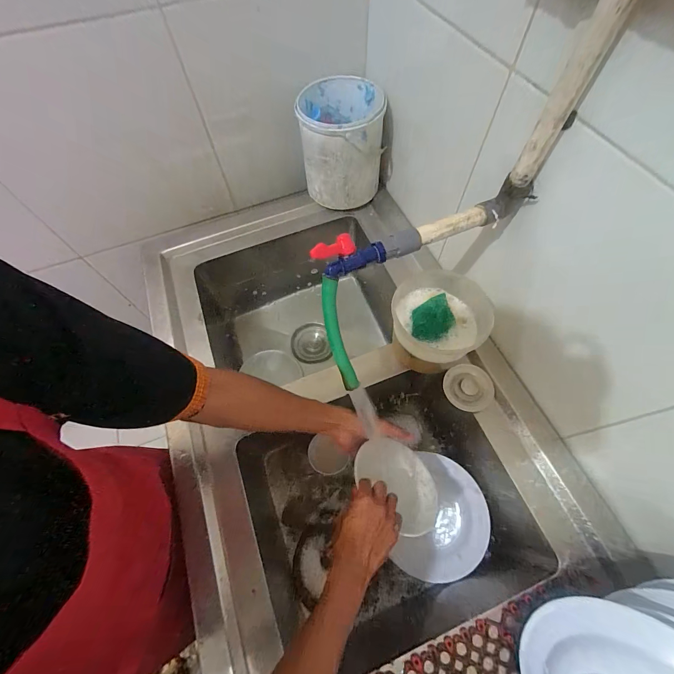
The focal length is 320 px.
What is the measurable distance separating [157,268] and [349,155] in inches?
18.91

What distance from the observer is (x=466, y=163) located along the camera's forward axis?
693 mm

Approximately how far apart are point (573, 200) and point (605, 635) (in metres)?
0.49

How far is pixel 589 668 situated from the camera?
328 mm

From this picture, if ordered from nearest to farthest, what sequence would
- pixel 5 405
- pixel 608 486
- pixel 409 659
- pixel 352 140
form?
pixel 5 405 → pixel 409 659 → pixel 608 486 → pixel 352 140

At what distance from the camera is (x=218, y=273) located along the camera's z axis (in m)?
0.76

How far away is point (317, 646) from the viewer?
12.58 inches

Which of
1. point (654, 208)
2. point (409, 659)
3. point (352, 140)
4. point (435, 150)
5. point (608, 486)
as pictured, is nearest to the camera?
point (654, 208)

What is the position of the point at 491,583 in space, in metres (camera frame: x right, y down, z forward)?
(0.275, 0.440, 0.564)

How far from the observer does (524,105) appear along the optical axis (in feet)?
1.25

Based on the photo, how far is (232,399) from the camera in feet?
1.39

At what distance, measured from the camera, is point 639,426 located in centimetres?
45.4

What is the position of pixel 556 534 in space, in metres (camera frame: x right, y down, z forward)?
(0.325, 0.293, 0.469)

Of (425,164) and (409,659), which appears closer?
(409,659)

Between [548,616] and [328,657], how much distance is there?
10.45 inches

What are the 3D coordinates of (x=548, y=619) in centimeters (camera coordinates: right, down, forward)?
(24.9, 33.3, 37.3)

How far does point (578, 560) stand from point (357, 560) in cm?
32.4

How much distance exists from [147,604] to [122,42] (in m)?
0.83

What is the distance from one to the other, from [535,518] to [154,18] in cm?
97.6

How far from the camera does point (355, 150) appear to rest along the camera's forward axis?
0.63m

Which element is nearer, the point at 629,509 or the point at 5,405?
the point at 5,405

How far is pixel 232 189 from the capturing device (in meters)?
0.80

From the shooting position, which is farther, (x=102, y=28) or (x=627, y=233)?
(x=102, y=28)
